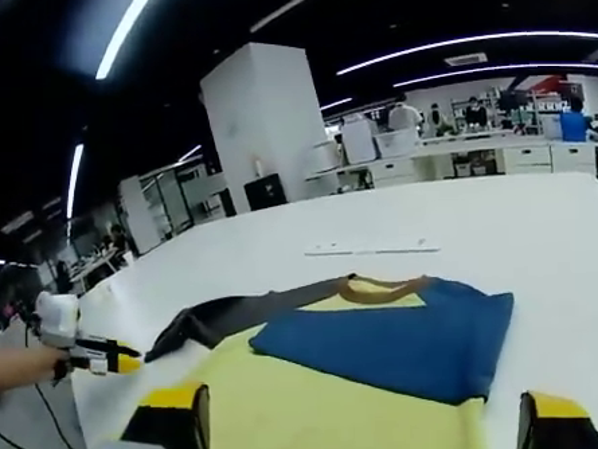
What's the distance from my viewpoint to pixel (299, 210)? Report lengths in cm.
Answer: 109.9
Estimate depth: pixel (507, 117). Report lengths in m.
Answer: 4.037
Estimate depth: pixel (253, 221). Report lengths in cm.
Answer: 122.2
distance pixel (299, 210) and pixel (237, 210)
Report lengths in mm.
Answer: 2625
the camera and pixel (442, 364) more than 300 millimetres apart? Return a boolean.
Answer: false
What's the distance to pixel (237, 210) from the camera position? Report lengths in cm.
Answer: 359.7
